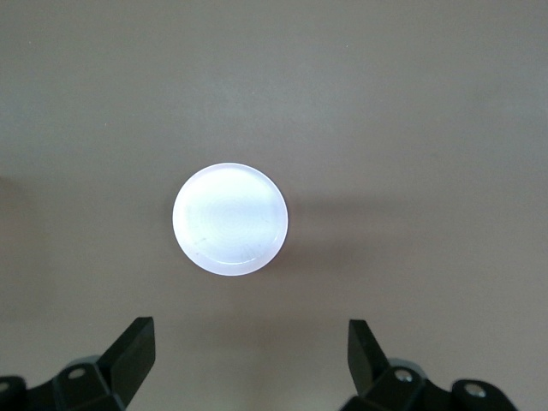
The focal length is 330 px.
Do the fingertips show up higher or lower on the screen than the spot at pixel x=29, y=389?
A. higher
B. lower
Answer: A
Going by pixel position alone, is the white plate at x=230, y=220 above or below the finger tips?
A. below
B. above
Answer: B
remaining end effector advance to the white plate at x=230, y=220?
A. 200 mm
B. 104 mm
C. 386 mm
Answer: C
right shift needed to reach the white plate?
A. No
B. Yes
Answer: A
